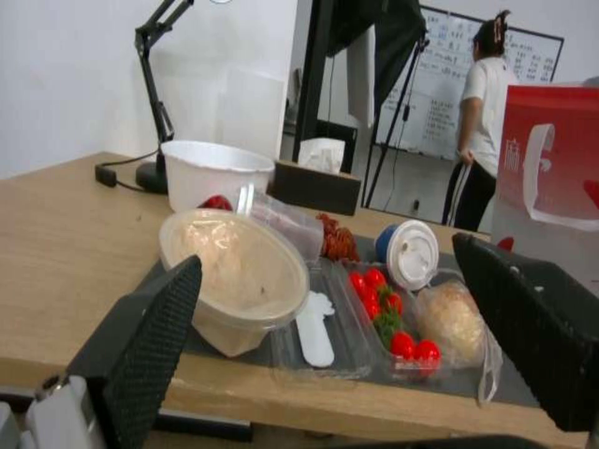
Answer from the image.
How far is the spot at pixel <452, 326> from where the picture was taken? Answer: About 339 millimeters
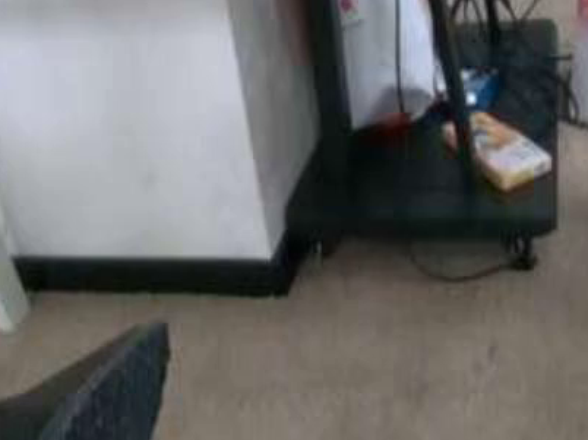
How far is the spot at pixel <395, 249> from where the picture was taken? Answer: About 1101 millimeters
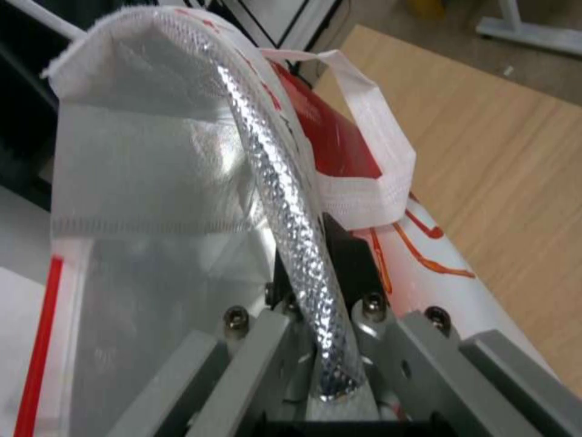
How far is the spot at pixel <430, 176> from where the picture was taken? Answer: About 371 millimeters
